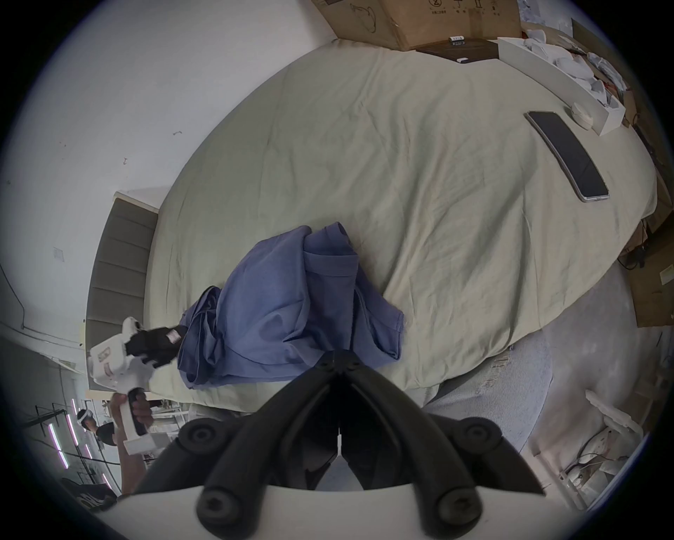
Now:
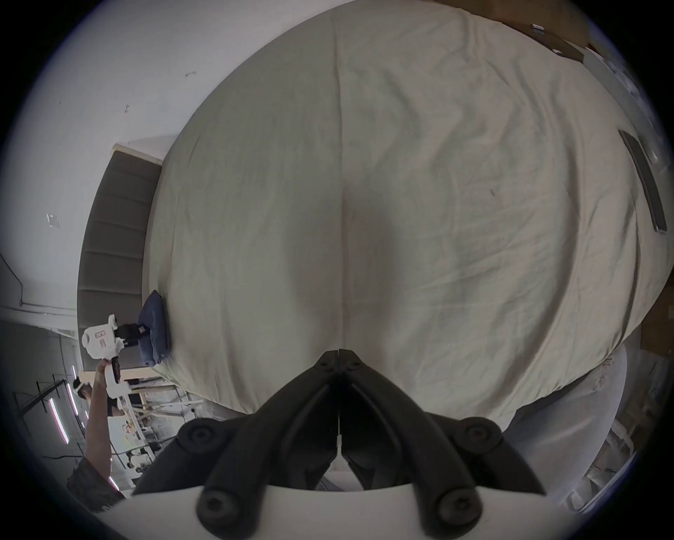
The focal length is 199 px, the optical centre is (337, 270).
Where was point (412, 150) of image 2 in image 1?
[290, 214]
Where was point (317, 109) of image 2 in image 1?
[250, 186]
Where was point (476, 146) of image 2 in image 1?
[328, 200]
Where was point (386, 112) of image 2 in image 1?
[282, 186]
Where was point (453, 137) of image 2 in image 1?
[314, 197]
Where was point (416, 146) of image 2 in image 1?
[292, 211]
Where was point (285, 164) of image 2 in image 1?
[231, 228]
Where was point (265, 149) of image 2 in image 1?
[222, 217]
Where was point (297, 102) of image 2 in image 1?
[241, 179]
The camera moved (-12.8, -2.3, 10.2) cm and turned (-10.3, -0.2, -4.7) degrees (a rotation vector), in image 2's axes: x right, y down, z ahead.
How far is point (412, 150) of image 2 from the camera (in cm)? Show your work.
Match in image 1: (290, 214)
Lens distortion: too large to triangulate
Depth ≈ 15.6 cm
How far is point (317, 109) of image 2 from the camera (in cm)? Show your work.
Match in image 1: (250, 186)
Lens distortion: too large to triangulate
Depth ≈ 21.3 cm
